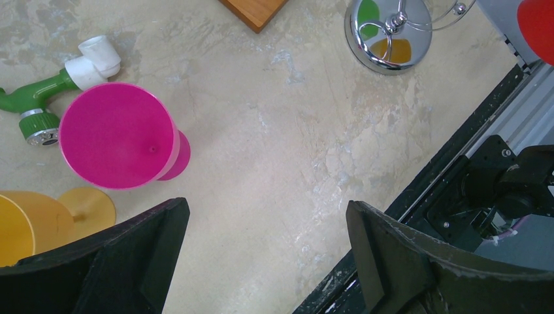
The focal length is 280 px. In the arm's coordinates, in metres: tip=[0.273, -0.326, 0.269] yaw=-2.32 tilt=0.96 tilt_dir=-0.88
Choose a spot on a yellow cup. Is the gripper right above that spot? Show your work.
Yellow cup: pixel (45, 222)
Going straight down, the gripper lands at: (240, 194)
Error right in the picture: about -0.158 m
Error up in the picture: about -0.019 m
Picture right, in the arm's axes = (cos(yaw), sin(yaw)) = (cos(-2.32), sin(-2.32)) = (-0.681, -0.732)
Picture up, in the arm's axes = (-sin(yaw), cos(yaw)) = (0.732, -0.681)
Move = error right * picture right + error up * picture up = -0.158 * (-0.681, -0.732) + (-0.019) * (0.732, -0.681) = (0.094, 0.129) m
Target = tip + move = (0.273, -0.326) + (0.094, 0.129) = (0.367, -0.197) m
Distance to move = sqrt(0.094^2 + 0.129^2) = 0.160 m
Lined up (within 0.02 m)? 0.160 >= 0.02, so no
